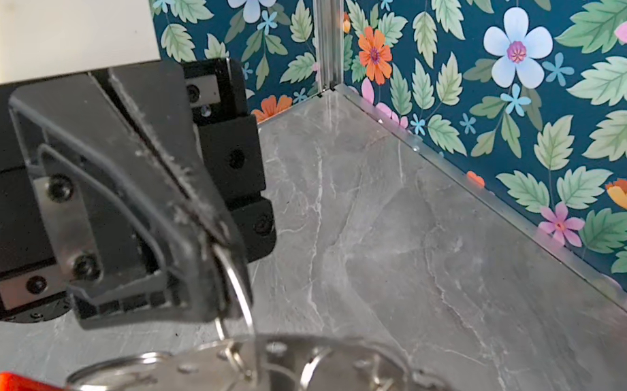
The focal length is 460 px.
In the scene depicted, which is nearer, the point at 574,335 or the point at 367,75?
the point at 574,335

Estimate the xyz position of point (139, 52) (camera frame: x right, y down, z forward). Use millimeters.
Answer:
(-53, -41, 141)

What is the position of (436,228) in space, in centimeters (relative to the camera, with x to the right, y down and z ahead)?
(16.3, 4.3, 61.9)

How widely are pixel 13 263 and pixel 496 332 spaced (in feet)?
1.63

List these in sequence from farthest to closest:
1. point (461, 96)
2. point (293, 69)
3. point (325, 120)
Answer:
point (293, 69) → point (325, 120) → point (461, 96)

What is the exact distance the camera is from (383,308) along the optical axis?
54.1 centimetres

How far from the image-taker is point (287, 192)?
680 millimetres

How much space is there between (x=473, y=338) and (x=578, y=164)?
22.7 centimetres

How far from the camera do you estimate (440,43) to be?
2.153ft

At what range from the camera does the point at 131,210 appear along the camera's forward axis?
4.48 inches

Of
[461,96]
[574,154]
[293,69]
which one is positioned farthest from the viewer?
[293,69]

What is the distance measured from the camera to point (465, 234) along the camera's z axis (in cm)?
60.9

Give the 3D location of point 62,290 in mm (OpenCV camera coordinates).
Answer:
(-76, 27, 133)

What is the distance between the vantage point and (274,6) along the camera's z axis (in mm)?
775

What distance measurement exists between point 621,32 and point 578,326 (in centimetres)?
28.4

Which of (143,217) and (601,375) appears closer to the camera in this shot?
(143,217)

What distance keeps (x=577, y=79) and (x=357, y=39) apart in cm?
37.8

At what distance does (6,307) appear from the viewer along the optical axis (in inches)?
5.19

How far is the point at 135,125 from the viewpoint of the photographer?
0.384 feet

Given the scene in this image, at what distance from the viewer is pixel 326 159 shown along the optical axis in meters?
0.73

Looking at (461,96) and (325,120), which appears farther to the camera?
(325,120)

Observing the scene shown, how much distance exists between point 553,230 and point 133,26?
1.983 feet

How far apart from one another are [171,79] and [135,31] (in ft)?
0.08
